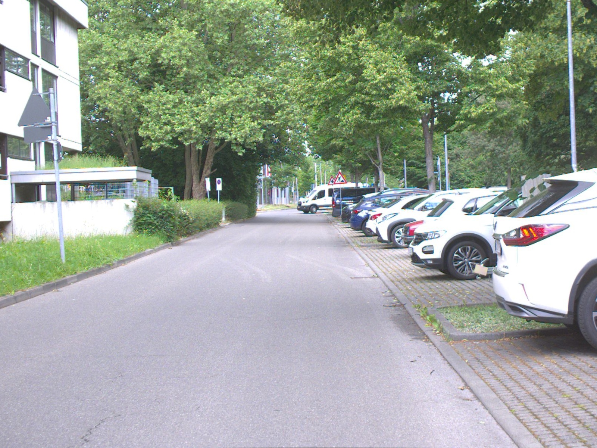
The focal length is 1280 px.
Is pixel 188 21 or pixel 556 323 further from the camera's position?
pixel 188 21

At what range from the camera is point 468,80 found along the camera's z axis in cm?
3708

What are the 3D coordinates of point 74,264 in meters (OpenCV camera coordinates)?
(-4.20, 0.75, 24.02)

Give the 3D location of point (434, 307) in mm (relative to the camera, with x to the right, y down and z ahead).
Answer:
(1853, 1124, 17364)

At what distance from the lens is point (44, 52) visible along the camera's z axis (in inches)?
1726

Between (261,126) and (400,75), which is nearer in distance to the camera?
(400,75)

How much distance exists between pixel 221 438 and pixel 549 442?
2088 millimetres

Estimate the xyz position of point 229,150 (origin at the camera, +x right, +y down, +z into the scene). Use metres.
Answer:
(-4.22, -4.43, 77.89)

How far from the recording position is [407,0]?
15.4 metres

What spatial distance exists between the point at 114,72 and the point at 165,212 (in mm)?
31990

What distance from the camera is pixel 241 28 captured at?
244ft

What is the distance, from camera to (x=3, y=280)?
1938 cm

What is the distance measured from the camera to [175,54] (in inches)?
2747

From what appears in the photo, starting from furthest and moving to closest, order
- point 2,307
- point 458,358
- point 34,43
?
point 34,43
point 2,307
point 458,358

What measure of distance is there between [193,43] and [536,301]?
197ft

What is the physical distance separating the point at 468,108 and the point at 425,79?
1610mm

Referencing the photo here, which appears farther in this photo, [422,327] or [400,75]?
[400,75]

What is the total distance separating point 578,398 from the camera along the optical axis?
9333 mm

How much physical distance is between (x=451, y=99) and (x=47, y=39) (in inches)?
685

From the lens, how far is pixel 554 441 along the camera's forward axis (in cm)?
793

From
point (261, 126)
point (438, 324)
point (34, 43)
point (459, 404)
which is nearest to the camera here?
point (459, 404)

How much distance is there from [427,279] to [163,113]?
48951mm

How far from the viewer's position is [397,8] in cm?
1531
